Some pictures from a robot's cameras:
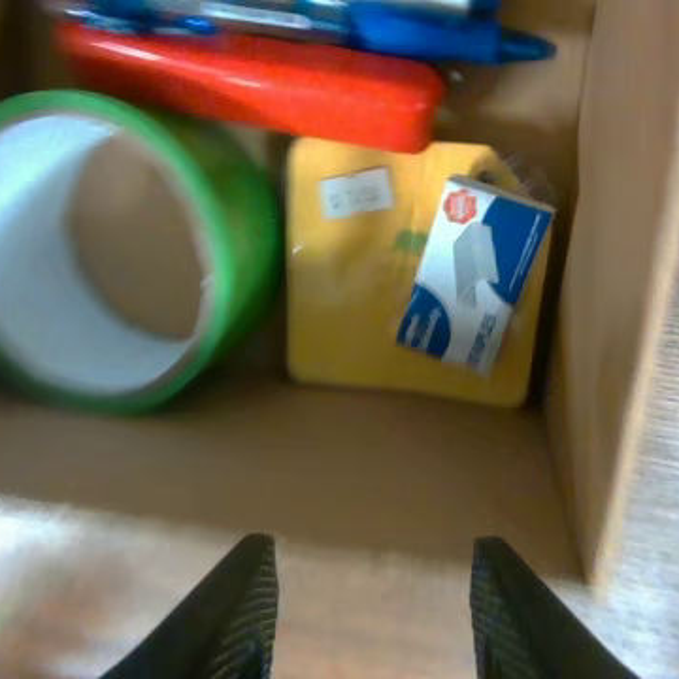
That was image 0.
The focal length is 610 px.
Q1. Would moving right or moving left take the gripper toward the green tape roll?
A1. left

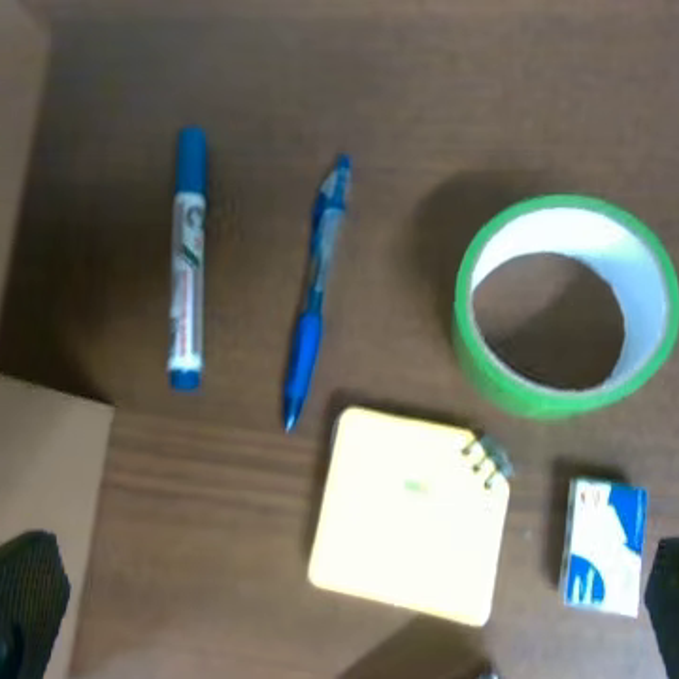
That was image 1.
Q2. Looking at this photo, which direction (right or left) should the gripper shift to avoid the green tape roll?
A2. left

